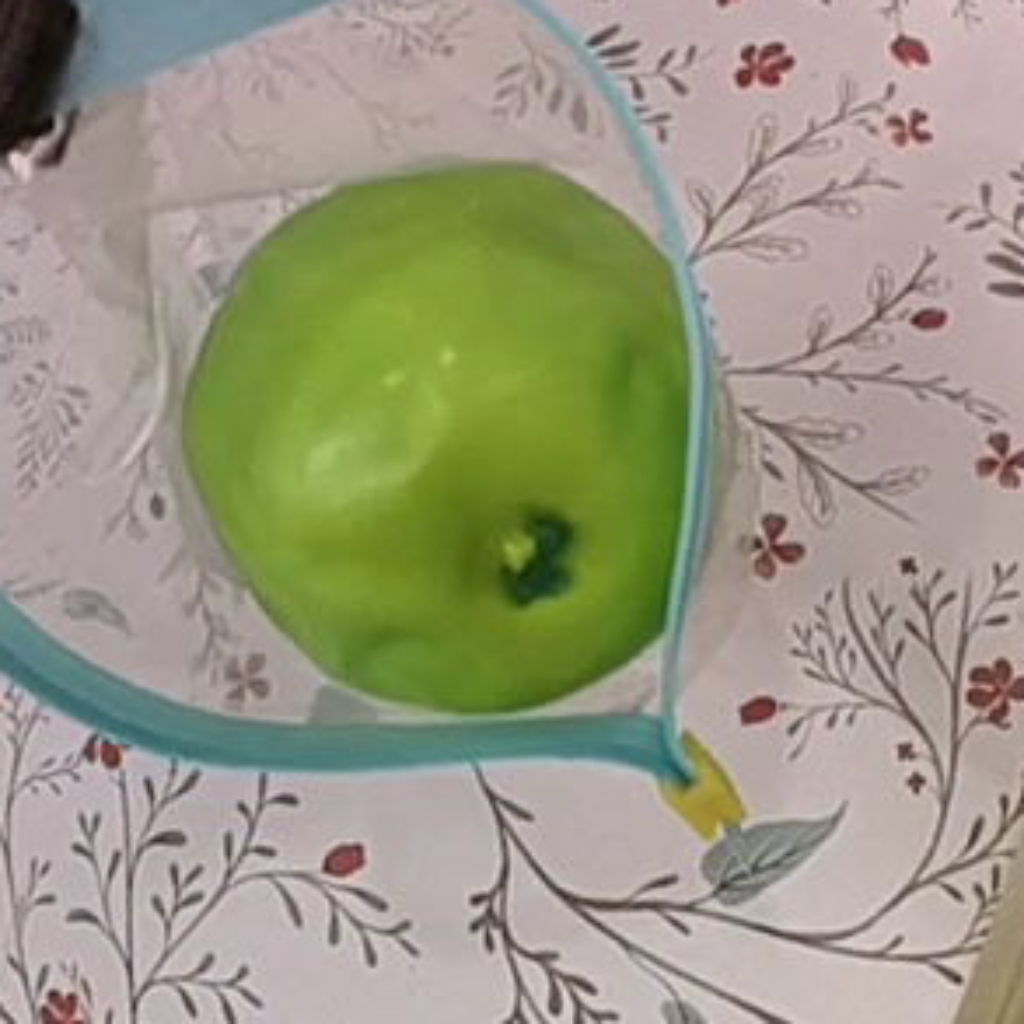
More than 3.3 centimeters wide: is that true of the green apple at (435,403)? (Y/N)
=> Y.
